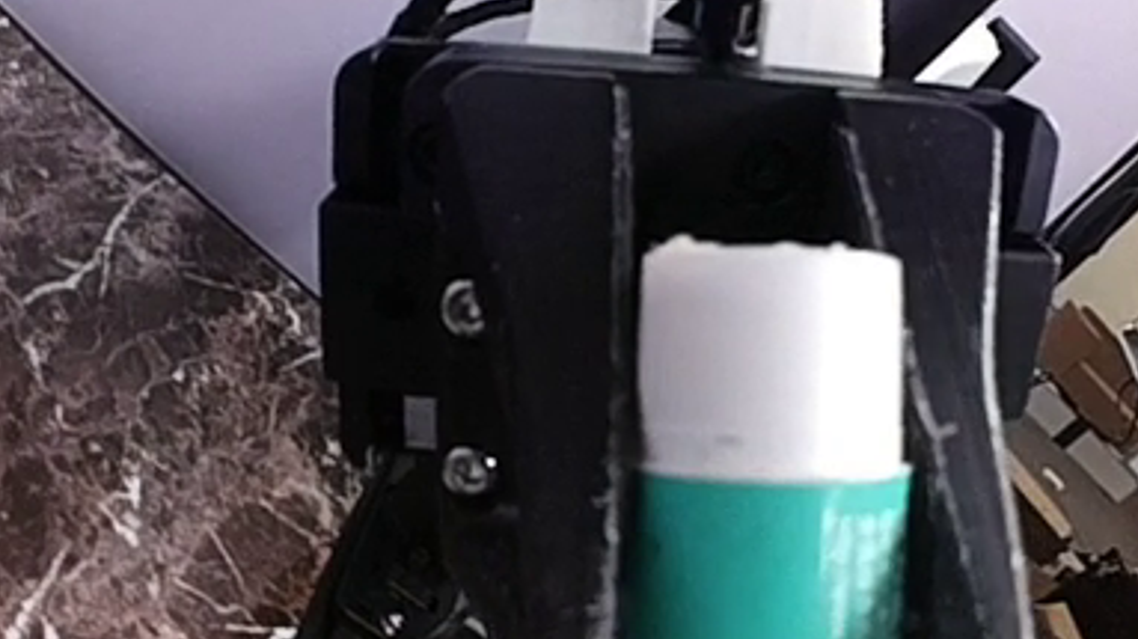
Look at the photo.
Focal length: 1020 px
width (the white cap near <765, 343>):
0.020 meters.
